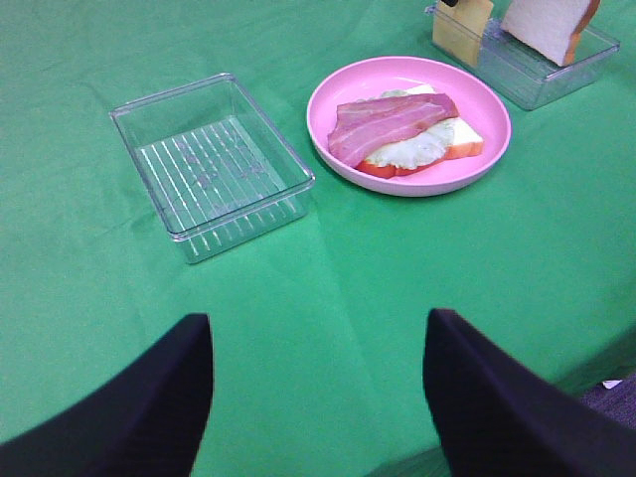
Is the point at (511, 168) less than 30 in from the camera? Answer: yes
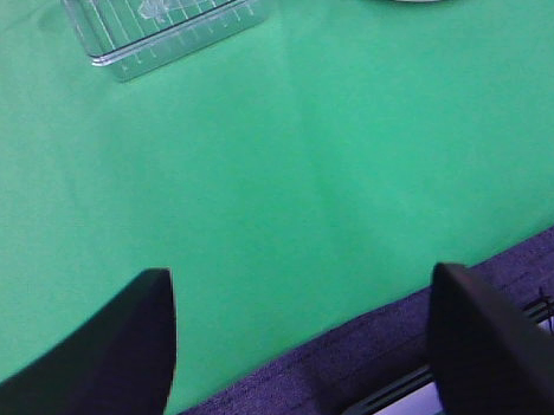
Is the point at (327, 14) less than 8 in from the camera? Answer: no
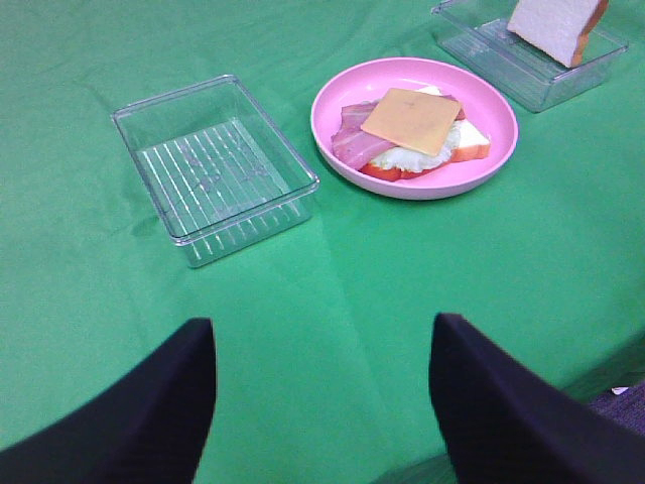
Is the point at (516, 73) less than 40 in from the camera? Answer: yes
